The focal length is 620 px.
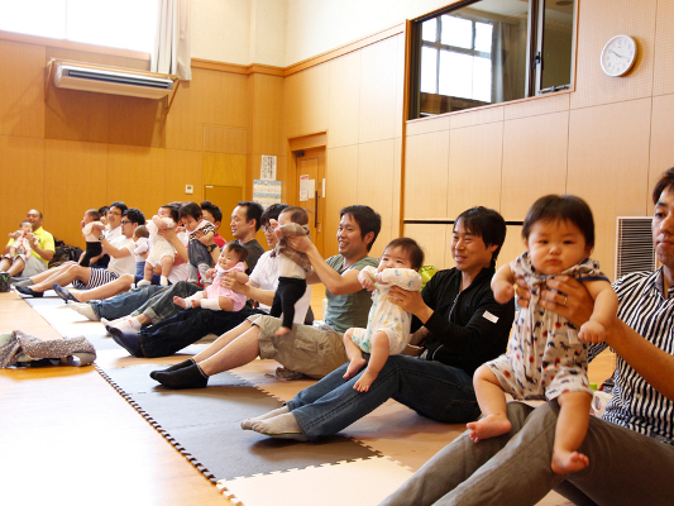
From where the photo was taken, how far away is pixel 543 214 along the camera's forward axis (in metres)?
1.66

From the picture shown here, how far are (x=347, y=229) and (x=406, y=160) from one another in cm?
589

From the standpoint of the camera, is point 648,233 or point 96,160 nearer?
point 648,233

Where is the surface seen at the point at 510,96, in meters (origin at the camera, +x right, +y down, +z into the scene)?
(2.05, -1.85, 7.28)

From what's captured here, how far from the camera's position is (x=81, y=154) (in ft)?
35.1

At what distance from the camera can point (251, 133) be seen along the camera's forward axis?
1195 centimetres

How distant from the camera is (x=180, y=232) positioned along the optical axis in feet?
18.7

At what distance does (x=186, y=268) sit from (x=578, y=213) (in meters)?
4.19

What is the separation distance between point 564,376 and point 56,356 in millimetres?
3329

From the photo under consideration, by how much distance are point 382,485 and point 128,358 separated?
101 inches

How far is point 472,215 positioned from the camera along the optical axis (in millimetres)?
2607

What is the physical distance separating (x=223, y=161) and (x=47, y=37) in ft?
11.6

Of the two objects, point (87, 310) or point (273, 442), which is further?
point (87, 310)

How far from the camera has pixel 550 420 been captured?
1.45 m

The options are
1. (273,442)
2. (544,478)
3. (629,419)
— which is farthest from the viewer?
(273,442)

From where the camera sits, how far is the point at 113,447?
250cm

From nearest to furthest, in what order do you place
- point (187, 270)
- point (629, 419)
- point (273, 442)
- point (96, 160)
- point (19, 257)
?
point (629, 419) < point (273, 442) < point (187, 270) < point (19, 257) < point (96, 160)

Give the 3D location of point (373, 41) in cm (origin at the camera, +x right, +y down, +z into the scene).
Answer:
(56, -325, 950)

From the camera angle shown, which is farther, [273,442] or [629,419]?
[273,442]

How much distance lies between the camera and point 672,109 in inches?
214

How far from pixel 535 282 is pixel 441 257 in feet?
21.3

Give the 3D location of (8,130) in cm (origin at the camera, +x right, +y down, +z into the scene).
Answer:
(-533, -198, 1017)

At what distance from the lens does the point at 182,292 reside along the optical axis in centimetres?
440
